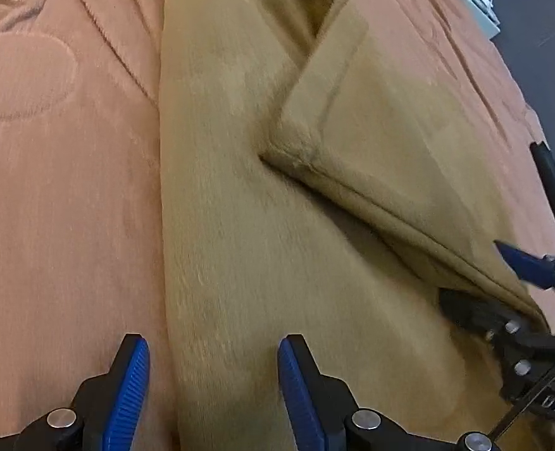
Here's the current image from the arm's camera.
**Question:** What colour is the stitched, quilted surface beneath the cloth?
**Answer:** Pinkish peach

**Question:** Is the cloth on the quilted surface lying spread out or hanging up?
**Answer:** Lying spread out, partly folded over

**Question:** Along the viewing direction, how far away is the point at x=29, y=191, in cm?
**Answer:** Close to 10.7 centimetres.

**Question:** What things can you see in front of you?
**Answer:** A tan garment, a pinkish quilted cover and gripper fingers

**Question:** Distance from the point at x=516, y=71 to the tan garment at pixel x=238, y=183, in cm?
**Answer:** About 168.0 centimetres, straight-line.

